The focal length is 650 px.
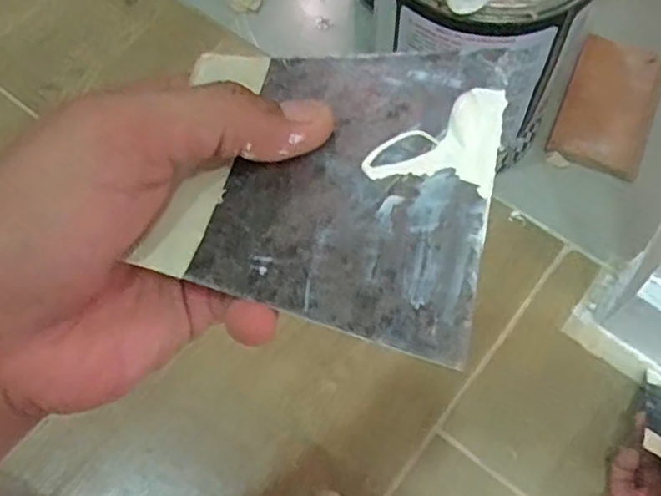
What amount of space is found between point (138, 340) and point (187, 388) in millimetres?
362

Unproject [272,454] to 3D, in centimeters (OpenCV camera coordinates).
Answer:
(-4.5, 16.2, 50.9)

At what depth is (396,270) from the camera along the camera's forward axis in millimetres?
169

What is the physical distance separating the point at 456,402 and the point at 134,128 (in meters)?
0.42

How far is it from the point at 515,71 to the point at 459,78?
0.29 meters

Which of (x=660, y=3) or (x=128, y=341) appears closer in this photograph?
(x=128, y=341)

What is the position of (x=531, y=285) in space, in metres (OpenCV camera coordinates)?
(0.173, 0.032, 0.559)

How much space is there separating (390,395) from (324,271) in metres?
0.38

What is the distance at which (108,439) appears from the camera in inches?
20.34

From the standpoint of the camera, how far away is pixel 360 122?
0.654ft

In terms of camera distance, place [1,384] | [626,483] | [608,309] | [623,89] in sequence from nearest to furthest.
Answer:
[1,384] < [626,483] < [608,309] < [623,89]

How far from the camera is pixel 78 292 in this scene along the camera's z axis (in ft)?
0.58

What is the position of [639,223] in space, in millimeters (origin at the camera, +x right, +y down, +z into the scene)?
(279, -22, 587)

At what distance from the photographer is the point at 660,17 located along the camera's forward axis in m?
0.64

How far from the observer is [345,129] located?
198 mm

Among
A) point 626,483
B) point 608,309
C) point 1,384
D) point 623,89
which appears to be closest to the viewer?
point 1,384

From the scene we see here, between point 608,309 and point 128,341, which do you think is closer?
point 128,341

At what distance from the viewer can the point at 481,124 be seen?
0.19 meters

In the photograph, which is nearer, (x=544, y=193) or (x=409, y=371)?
(x=409, y=371)

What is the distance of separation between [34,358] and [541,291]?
461 mm

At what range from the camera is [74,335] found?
0.18 meters

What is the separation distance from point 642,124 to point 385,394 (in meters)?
0.35

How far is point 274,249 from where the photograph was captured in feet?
0.58
